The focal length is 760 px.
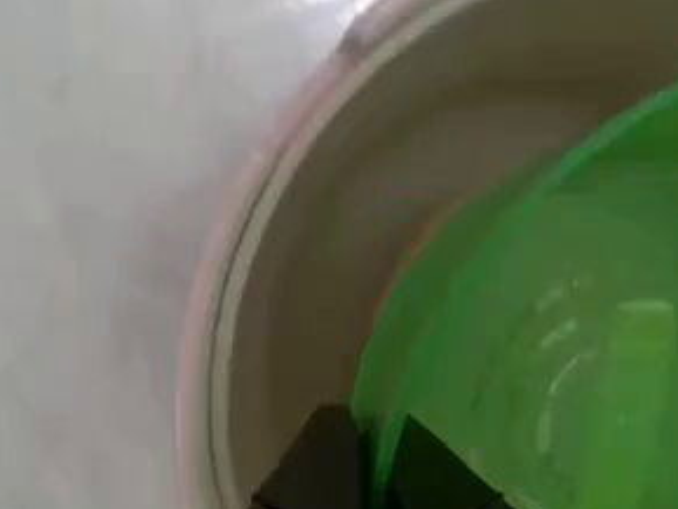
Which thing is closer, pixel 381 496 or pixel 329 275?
pixel 381 496

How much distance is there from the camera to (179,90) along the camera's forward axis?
0.22m

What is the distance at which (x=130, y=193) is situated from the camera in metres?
0.22

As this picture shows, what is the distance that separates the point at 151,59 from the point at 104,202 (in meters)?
0.04

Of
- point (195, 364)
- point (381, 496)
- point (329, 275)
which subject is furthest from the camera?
point (329, 275)

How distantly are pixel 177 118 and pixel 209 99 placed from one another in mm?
11

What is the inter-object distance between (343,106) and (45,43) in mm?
122

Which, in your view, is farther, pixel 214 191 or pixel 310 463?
pixel 214 191

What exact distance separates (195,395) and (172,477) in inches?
4.12

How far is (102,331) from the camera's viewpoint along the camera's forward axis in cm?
21.8

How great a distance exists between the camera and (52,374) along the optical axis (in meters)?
0.21

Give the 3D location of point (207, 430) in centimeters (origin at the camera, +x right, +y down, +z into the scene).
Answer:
(-2.3, 3.1, 13.0)

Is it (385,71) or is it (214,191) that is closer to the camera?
(385,71)

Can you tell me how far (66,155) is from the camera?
0.22m

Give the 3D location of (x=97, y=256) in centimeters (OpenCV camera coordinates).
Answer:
(-7.1, 0.1, 21.8)

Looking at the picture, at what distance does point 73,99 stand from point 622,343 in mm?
161

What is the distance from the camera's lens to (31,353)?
21.3 cm

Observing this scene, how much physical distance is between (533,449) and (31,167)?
0.16 m

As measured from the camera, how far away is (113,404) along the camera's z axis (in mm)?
218

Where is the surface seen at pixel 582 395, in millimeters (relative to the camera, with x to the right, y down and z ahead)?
(44, 26, 142)

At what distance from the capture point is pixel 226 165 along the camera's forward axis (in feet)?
0.74

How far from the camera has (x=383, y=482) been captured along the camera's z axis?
82 mm

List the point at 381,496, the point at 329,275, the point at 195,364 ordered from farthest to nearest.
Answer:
the point at 329,275 → the point at 195,364 → the point at 381,496
